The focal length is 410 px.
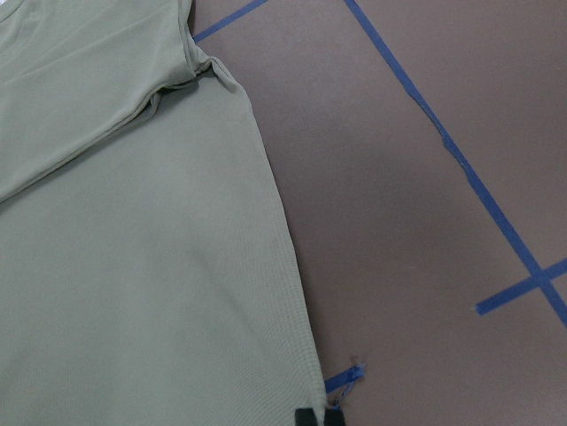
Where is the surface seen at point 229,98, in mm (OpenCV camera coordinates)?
(-59, -122, 445)

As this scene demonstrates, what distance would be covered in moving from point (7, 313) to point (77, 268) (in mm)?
93

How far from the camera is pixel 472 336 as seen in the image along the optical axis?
34.3 cm

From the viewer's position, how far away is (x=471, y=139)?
1.252ft

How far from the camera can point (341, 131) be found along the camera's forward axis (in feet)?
1.348

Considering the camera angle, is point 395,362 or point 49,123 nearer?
point 395,362

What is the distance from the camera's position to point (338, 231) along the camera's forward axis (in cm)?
38.8

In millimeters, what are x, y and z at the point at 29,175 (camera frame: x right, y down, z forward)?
(-296, -42, 474)

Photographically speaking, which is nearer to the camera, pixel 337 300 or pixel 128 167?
pixel 337 300

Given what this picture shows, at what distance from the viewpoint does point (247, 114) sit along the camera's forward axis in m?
0.435

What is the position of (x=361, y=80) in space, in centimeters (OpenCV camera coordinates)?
(7.9, -13.4, 41.9)

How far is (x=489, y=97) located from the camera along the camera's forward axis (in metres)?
0.387

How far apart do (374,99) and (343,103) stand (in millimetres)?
31

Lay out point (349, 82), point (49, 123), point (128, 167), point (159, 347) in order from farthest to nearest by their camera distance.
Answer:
point (49, 123) > point (128, 167) > point (349, 82) > point (159, 347)

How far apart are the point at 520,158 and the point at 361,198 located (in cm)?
14.5

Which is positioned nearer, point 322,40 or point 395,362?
point 395,362

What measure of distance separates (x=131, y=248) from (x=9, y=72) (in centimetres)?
30.2

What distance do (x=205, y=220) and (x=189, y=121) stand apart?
0.387 ft

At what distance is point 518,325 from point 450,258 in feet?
0.243

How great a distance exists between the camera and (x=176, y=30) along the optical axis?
47.1 cm

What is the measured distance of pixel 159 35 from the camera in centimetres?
47.1

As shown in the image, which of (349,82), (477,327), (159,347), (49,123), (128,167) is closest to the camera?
(477,327)

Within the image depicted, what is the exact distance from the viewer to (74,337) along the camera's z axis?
416mm
